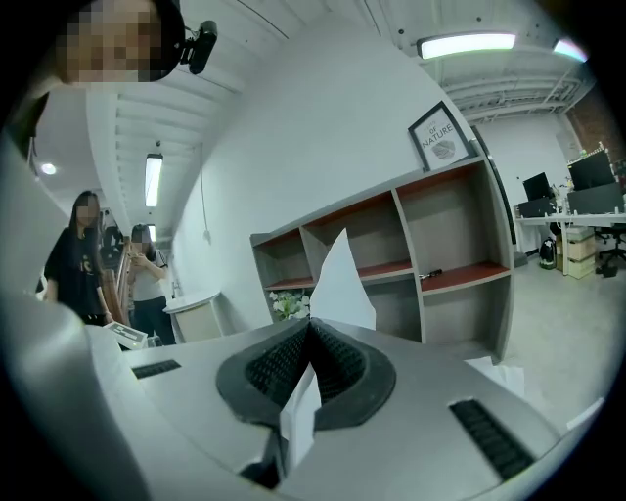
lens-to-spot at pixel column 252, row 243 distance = 67.8 cm
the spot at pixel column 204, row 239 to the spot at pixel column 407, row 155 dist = 182.0 cm
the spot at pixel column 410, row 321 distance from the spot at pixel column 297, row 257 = 53.8 cm
